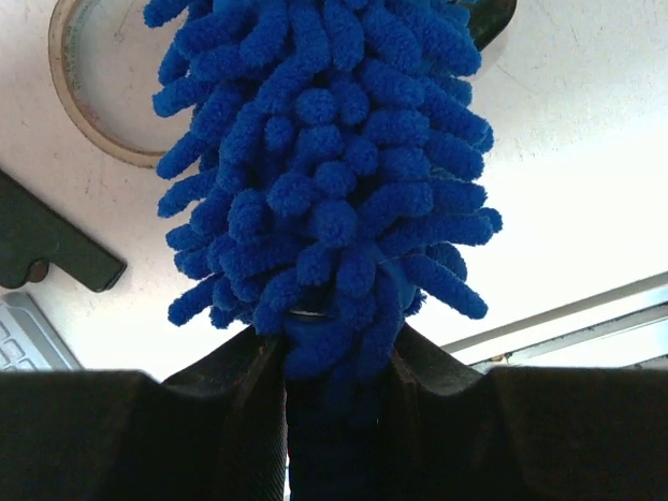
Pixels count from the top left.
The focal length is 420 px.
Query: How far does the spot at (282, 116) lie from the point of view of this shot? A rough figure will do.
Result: About 10 centimeters.
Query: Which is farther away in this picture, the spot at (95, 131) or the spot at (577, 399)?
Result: My answer is the spot at (95, 131).
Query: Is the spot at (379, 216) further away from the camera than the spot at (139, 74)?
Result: No
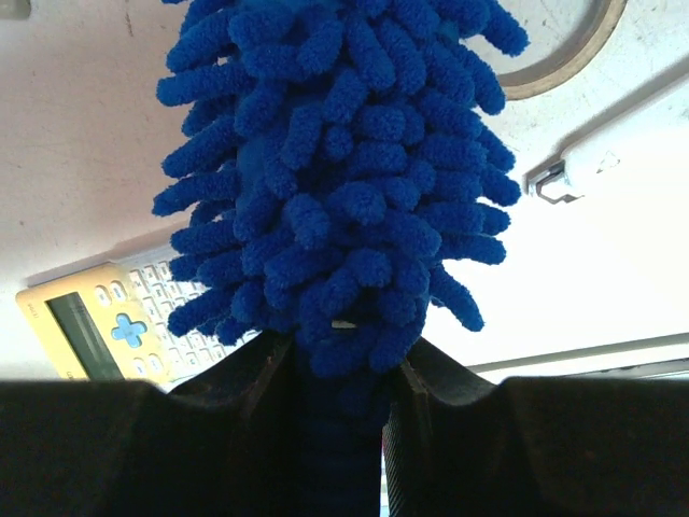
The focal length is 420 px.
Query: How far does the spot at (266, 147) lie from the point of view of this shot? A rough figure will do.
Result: About 11 centimeters.
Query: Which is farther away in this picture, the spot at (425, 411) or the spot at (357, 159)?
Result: My answer is the spot at (357, 159).
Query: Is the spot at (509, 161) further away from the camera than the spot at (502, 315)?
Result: No
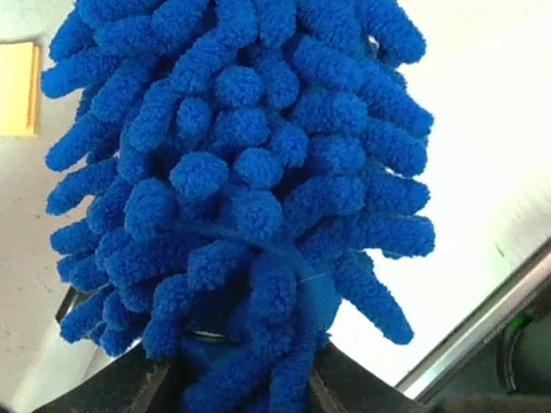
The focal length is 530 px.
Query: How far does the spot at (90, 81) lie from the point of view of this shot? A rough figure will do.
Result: About 11 centimeters.
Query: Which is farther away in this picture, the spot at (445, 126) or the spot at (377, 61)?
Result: My answer is the spot at (445, 126).
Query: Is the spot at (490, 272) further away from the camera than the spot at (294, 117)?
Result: Yes
